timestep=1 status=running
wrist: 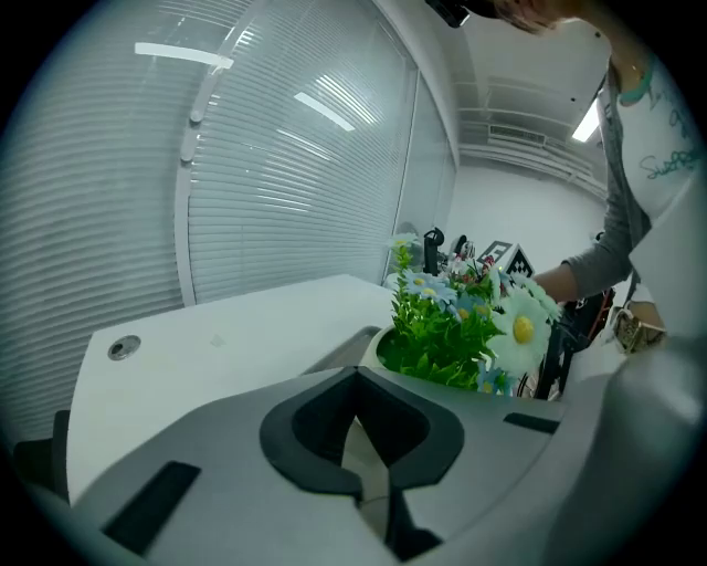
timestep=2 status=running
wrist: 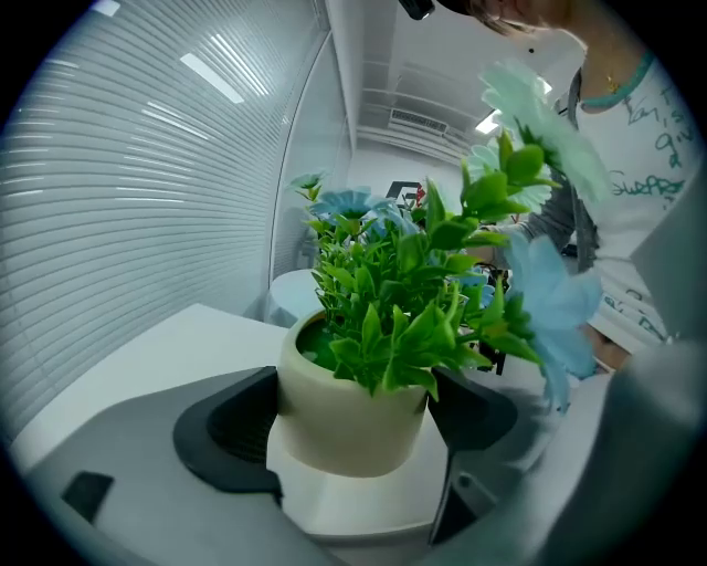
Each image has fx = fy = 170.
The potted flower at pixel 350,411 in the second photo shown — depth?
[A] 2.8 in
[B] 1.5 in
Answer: A
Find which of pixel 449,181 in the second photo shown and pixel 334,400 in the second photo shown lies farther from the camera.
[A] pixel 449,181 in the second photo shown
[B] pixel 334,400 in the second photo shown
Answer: A
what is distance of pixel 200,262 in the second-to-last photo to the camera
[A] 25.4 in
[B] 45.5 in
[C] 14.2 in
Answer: C
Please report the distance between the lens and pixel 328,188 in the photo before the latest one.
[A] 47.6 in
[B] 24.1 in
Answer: B
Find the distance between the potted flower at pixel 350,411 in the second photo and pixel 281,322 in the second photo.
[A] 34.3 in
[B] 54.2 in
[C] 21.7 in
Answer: C
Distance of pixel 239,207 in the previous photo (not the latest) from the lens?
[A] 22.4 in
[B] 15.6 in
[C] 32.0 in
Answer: B
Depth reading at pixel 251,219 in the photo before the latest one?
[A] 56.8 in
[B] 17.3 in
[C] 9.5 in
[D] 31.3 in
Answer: B
